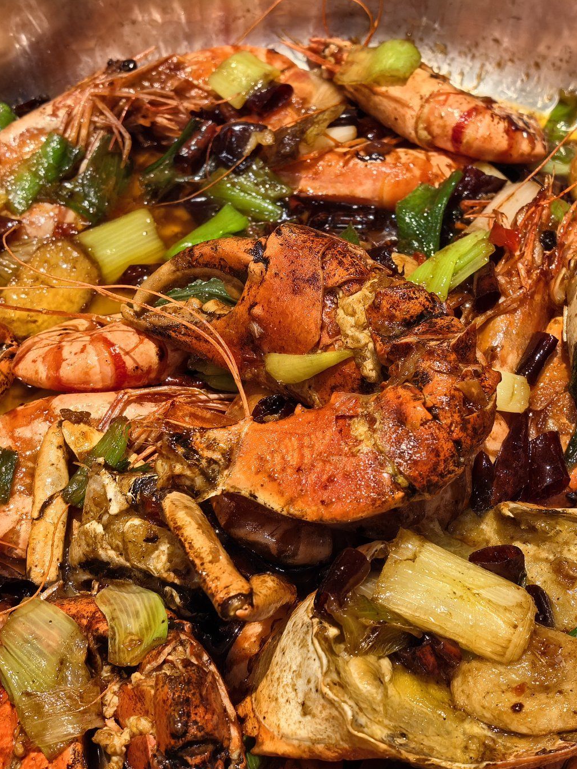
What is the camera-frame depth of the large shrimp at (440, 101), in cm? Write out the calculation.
Edge pixels: (306, 45), (538, 160)
Physical size across the line of sight ≈ 9.3 cm
Apparent size = sqrt((538 - 306)^2 + (160 - 45)^2) = 259 px
Focal length ≈ 1210 px
Depth = focal length * physical size / apparent size = 1210 * 9.3 / 259 = 43.4 cm
